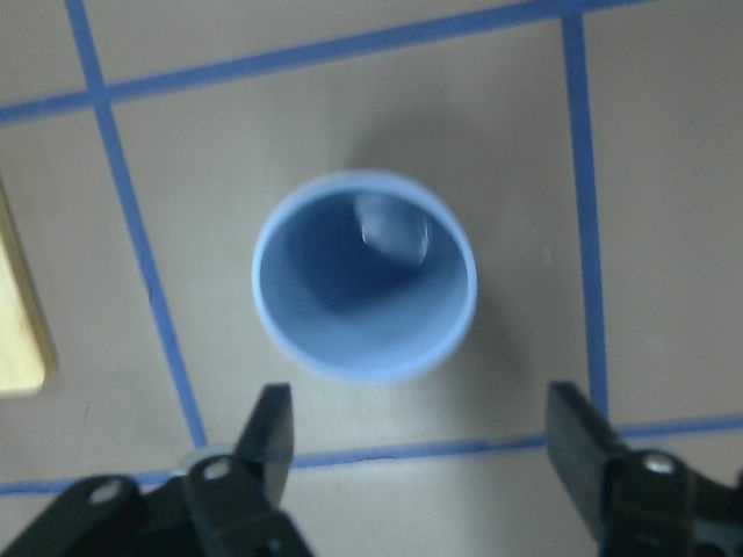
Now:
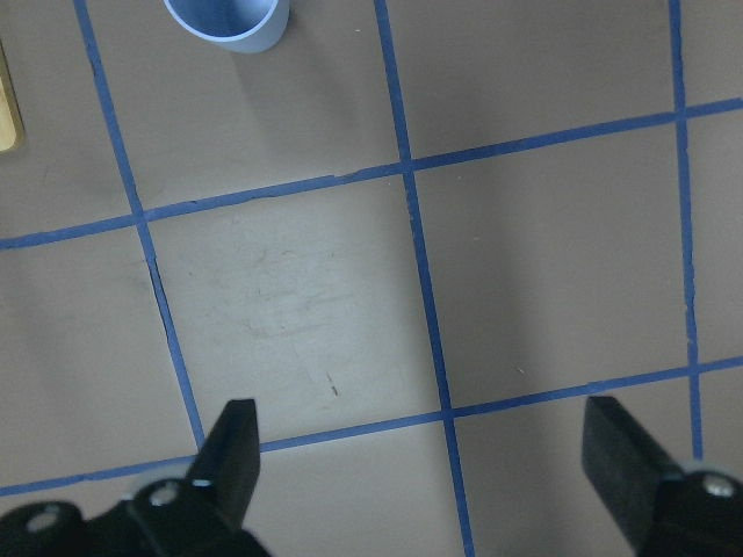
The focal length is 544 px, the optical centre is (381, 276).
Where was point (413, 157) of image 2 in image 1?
hidden
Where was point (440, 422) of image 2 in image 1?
out of view
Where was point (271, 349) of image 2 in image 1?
out of view
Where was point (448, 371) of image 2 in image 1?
out of view
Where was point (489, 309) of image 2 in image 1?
out of view
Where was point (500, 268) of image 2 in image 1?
out of view
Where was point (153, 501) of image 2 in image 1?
on the gripper
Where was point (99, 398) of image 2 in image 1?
out of view
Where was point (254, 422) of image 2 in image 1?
on the gripper
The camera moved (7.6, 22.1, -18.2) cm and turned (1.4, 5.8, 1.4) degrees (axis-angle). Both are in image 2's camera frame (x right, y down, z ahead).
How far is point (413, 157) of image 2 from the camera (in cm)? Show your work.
Match in image 1: hidden, so can't triangulate
Depth ≈ 47.0 cm
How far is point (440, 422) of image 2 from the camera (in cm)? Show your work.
Match in image 1: out of view, so can't triangulate
Depth ≈ 52.8 cm
